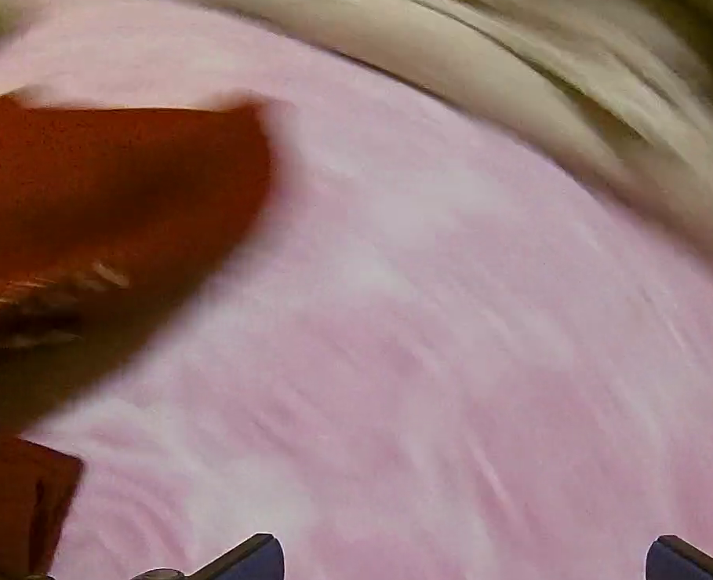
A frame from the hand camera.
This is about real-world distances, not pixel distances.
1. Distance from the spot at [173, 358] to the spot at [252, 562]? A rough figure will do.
About 179 mm.
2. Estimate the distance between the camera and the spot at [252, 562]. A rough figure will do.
About 120 mm.
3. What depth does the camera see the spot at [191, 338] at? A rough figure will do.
About 295 mm.
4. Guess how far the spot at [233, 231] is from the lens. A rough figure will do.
About 359 mm.
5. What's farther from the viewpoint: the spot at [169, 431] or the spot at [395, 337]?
The spot at [395, 337].
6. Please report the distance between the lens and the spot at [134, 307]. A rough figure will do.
About 306 mm.
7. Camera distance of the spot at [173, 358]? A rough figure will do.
About 285 mm.
